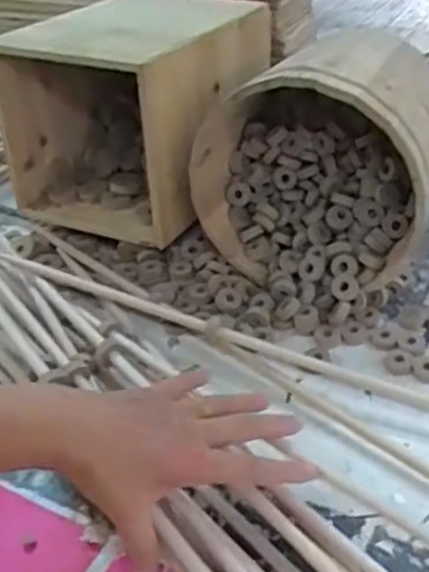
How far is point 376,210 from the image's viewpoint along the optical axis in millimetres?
676

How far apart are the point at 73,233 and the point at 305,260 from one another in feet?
0.934

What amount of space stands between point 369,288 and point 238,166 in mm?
193

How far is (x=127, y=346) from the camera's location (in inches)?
24.76

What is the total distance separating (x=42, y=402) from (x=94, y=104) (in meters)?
0.531

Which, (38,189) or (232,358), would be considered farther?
(38,189)

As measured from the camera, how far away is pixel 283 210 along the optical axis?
2.394 ft

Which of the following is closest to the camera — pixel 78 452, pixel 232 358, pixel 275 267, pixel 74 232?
pixel 78 452

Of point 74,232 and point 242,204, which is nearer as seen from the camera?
point 242,204

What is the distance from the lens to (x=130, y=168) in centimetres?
86.5

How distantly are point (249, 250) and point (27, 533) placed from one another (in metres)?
0.338

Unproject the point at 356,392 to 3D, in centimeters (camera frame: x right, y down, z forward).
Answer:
(12.3, 9.2, 59.8)

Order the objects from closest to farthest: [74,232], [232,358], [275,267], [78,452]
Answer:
1. [78,452]
2. [232,358]
3. [275,267]
4. [74,232]

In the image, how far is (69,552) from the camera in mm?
515

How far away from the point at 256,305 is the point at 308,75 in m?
0.224

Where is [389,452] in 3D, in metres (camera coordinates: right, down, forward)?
(0.140, 0.133, 0.553)

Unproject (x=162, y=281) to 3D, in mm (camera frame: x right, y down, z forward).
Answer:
(-54, -5, 744)

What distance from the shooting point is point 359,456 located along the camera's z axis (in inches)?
21.41

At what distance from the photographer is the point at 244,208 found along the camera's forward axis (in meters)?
0.728

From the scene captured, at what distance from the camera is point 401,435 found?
56.3cm

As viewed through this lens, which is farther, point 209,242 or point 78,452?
point 209,242

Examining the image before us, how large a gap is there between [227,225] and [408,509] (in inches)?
13.51

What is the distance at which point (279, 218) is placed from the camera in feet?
2.390
